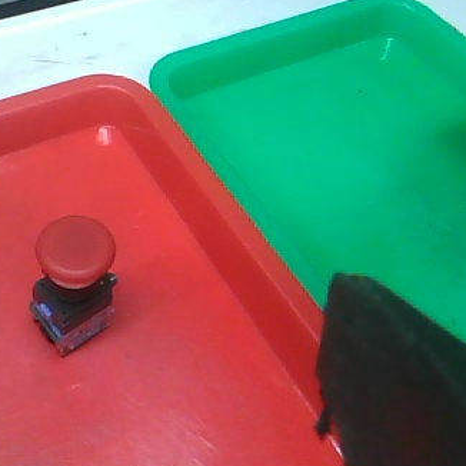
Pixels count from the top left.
Prompt: Relative position in the image: is the green tray at (385, 153) right or left of the red tray at (172, 425)?
a) left b) right
Response: b

Prompt: Given a 2.3 inches finger opening, is the red button too wide?
a) Yes b) No
Response: b

Prompt: To get to the red button in this view, which way must the red tray at (172, 425) slide, left or right?
a) left b) right
Response: a

Prompt: Tell me whether the red button has to head closer to the camera or farther from the camera to reach the green tray at (385, 153).
a) closer b) farther
Response: b

Prompt: For moving the red button to the red tray at (172, 425), state the direction in the image: up or down.
a) up b) down
Response: b

